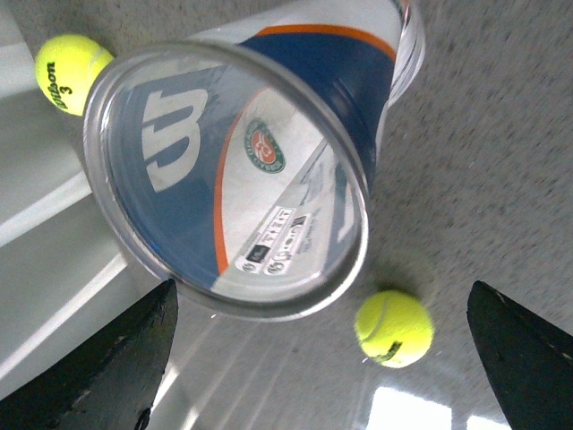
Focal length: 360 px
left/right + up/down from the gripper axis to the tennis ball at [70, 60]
19.1 cm to the left / 3.7 cm up.
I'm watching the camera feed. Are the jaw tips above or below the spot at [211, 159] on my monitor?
Below.
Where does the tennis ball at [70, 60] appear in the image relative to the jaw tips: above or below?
Above.
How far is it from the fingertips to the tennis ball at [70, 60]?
31.6 cm.
